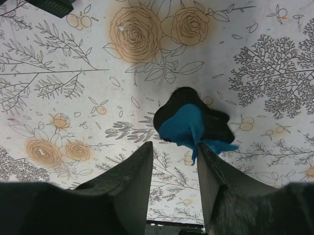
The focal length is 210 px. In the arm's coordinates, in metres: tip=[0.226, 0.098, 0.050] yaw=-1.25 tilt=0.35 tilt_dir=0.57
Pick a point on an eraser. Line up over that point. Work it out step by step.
Eraser: at (191, 122)
Spot straight below the gripper: (174, 143)
Error right in the image ≈ 0.012 m
Error up in the image ≈ 0.016 m
Image right, in the arm's axes = (cos(yaw), sin(yaw)) = (cos(-1.25), sin(-1.25)) = (0.315, -0.949)
Image up, in the arm's axes = (-sin(yaw), cos(yaw)) = (0.949, 0.315)
Move = error right * image right + error up * image up = 0.012 * (0.315, -0.949) + 0.016 * (0.949, 0.315) = (0.019, -0.006) m
Goal = tip + move = (0.226, 0.098) + (0.019, -0.006) = (0.245, 0.092) m
Distance to move = sqrt(0.019^2 + (-0.006)^2) = 0.01992 m
Already lined up (within 0.02 m)? 0.01992 < 0.02, so yes
